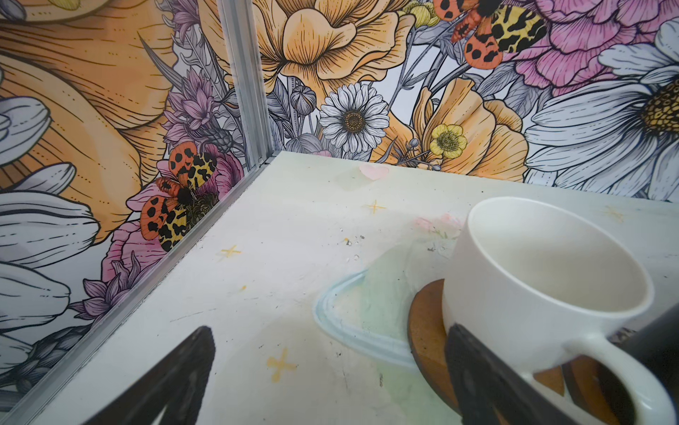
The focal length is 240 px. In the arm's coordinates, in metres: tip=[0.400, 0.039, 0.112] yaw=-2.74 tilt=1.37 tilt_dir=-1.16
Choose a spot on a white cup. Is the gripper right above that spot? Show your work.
White cup: at (515, 289)
Going straight down, the gripper lands at: (332, 417)
Gap right in the picture ~ 0.083 m
Gap up in the picture ~ 0.020 m
Picture right, in the arm's axes = (cos(yaw), sin(yaw)) = (cos(-2.74), sin(-2.74)) = (-0.920, -0.391)
Picture up, in the arm's axes = (-sin(yaw), cos(yaw)) = (0.391, -0.920)
Move = gap right * picture right + gap up * picture up = 0.083 * (-0.920, -0.391) + 0.020 * (0.391, -0.920) = (-0.069, -0.051) m
Target = tip + move = (0.400, 0.039) + (-0.069, -0.051) = (0.331, -0.012) m
Distance to move = sqrt((-0.069)**2 + (-0.051)**2) = 0.086 m
Lined up (within 0.02 m)? 0.086 >= 0.02, so no
